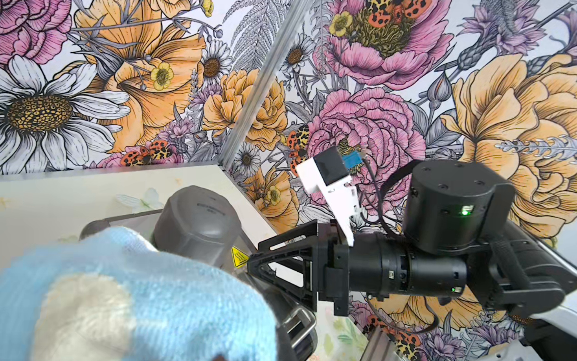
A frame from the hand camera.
Input: I want to know how far the point at <187, 60> is from the light-blue cloth at <125, 305>.
Output: 705 millimetres.
Input: Compare the depth of the point at <136, 163> and the point at <9, 315>. Which is farther?
Output: The point at <136, 163>.
Input: Work out how far the point at <526, 129> is from the point at <166, 292>.
Output: 740 millimetres.
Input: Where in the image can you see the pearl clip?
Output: Not in view.
